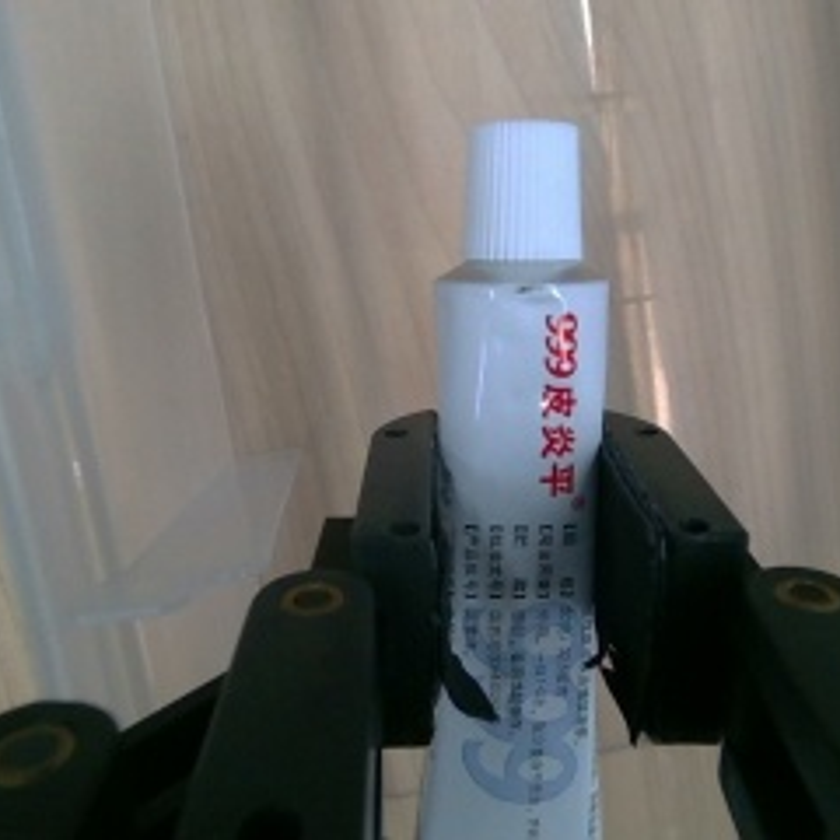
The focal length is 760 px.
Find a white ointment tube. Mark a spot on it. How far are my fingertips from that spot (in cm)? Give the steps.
Where the fingertips would meet: at (510, 464), depth ≈ 11.2 cm
White ointment tube: at (516, 421), depth ≈ 8.9 cm
Forward = object depth - fingertip depth = 8.9 - 11.2 = -2.3 cm
Right of the fingertips ≈ -0.1 cm
Down from the fingertips ≈ -0.6 cm
Distance = sqrt(forward^2 + right^2 + down^2) = sqrt((-2.3)^2 + (-0.1)^2 + (-0.6)^2) = 2.4 cm
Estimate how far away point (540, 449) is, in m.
0.09
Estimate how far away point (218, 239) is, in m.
0.17
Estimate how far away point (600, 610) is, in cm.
9.1
